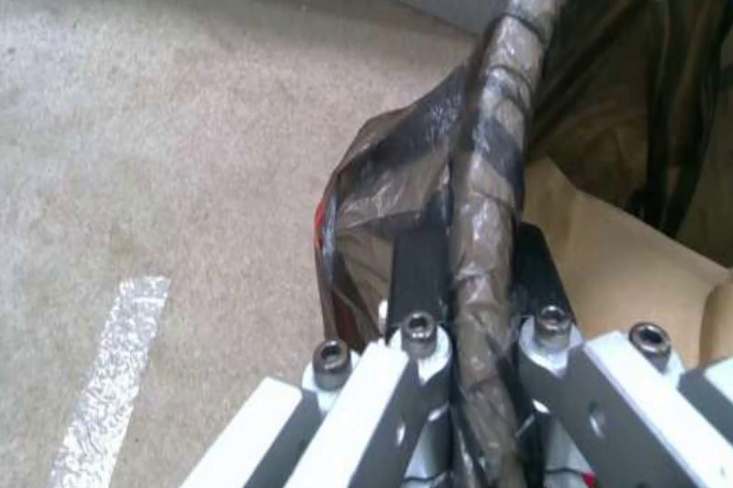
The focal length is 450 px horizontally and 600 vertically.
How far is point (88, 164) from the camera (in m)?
0.480
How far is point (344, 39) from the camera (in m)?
0.603
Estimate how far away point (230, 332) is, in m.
0.439
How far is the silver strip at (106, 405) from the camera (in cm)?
39.9
